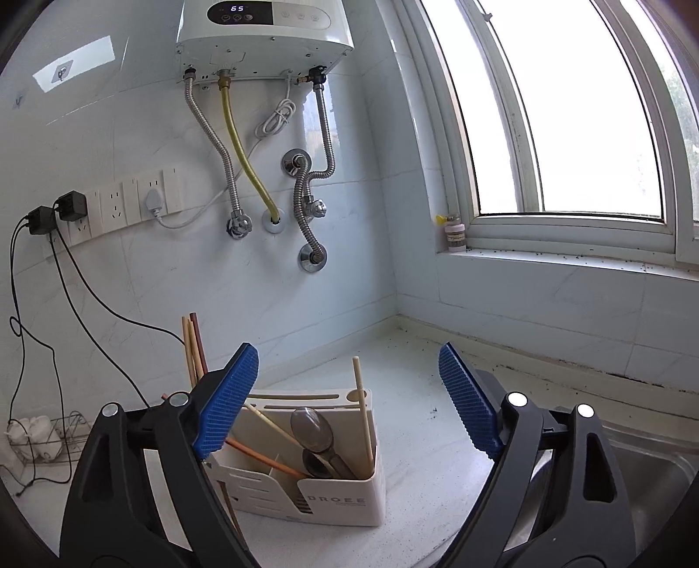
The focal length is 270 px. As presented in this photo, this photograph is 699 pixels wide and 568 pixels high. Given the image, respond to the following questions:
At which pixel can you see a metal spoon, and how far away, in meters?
(313, 428), 0.206 meters

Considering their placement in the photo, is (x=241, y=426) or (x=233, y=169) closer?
(x=241, y=426)

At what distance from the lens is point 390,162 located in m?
0.599

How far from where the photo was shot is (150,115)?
0.348 metres

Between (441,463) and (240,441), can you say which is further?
(441,463)

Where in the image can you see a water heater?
[261,39]

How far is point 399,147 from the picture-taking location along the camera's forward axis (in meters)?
0.559

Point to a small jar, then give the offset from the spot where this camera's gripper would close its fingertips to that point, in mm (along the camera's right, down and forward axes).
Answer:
[454, 231], offset (226, -132, 406)

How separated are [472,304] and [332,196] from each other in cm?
38.3

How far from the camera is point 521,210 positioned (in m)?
0.461

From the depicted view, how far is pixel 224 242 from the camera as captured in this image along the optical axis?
0.477 m

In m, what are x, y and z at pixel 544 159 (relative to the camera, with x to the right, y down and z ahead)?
(0.399, -0.237, 0.398)

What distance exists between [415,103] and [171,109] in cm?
52.2

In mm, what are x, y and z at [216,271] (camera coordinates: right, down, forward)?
(-253, -9, 475)

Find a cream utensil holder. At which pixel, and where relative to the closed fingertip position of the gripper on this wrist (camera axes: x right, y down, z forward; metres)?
(341, 498), offset (-0.007, 0.172, 0.058)

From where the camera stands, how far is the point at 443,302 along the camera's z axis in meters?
0.580

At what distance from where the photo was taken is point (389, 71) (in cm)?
49.5

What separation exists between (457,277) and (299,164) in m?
0.401

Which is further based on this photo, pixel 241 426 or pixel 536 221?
pixel 536 221

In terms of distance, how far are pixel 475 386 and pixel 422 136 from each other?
0.568 m

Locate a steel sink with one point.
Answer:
[646,458]

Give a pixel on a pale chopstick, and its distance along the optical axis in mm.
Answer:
[365,419], 207 mm

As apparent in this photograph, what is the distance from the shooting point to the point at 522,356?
0.415 metres
